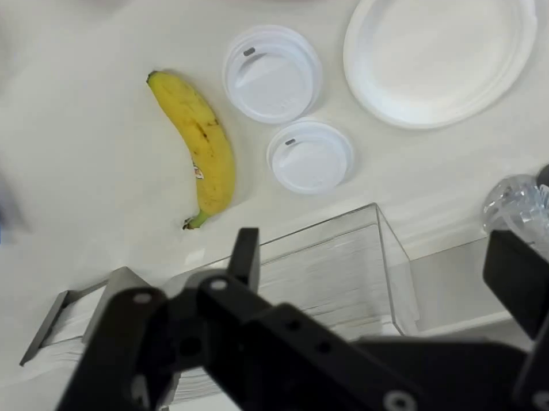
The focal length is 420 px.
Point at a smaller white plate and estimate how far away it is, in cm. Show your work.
Location: (437, 54)
Endpoints: (343, 63), (526, 63)
Size in the image = 526 − 343 = 183 px
Real size ≈ 15.0 cm
Depth = focal length × real size / size in the image = 420 × 15.0 / 183 = 34.4 cm
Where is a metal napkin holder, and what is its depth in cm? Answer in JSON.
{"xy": [89, 308], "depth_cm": 54.3}
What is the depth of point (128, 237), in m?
0.521
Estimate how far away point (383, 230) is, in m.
0.450
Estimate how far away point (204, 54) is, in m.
0.366
